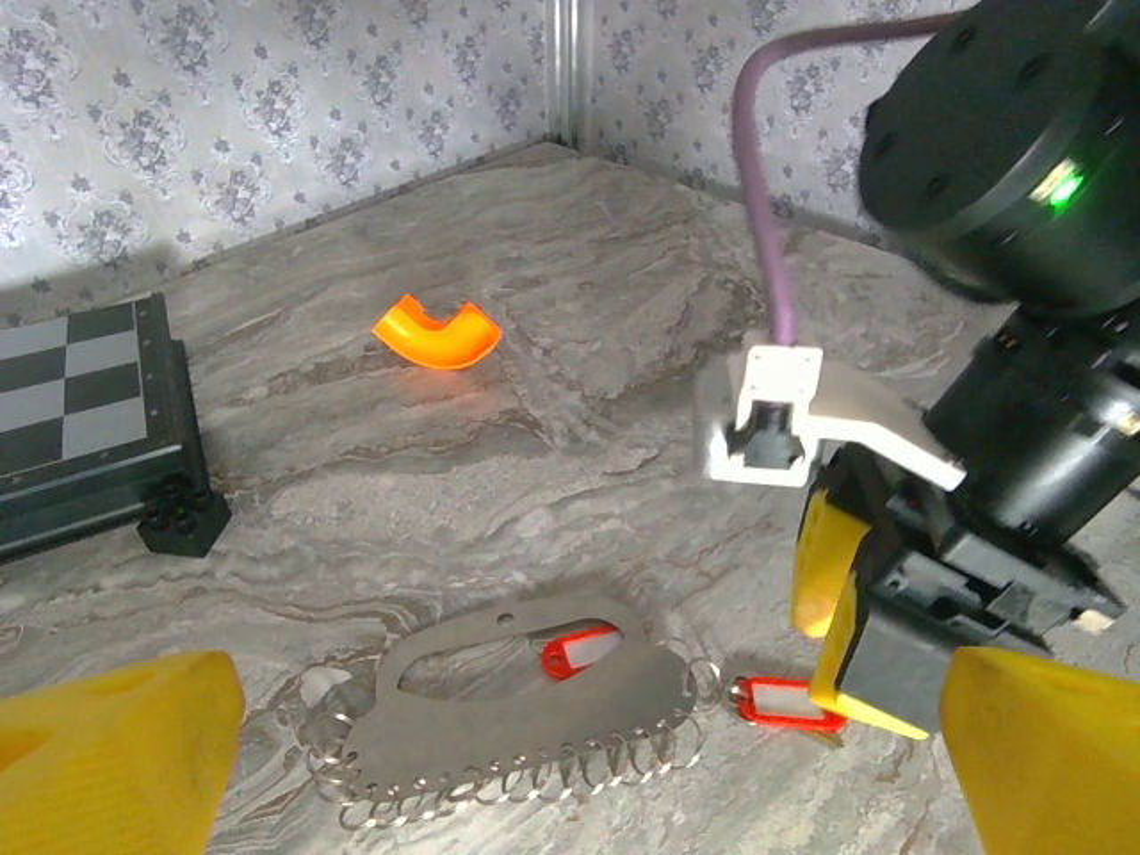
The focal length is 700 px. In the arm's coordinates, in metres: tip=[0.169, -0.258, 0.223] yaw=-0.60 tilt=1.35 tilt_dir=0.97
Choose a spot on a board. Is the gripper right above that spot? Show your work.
Board: at (72, 428)
Where the gripper would land: below the image
Gap right in the image ~ -0.281 m
Gap up in the image ~ 0.245 m
Image right, in the arm's axes = (cos(yaw), sin(yaw)) = (cos(-0.60), sin(-0.60)) = (0.825, -0.565)
Image up, in the arm's axes = (-sin(yaw), cos(yaw)) = (0.565, 0.825)
Move = gap right * image right + gap up * image up = -0.281 * (0.825, -0.565) + 0.245 * (0.565, 0.825) = (-0.093, 0.361) m
Goal = tip + move = (0.169, -0.258) + (-0.093, 0.361) = (0.076, 0.103) m
Distance to move = sqrt((-0.093)**2 + 0.361**2) = 0.373 m
Lined up (within 0.02 m)? 0.373 >= 0.02, so no
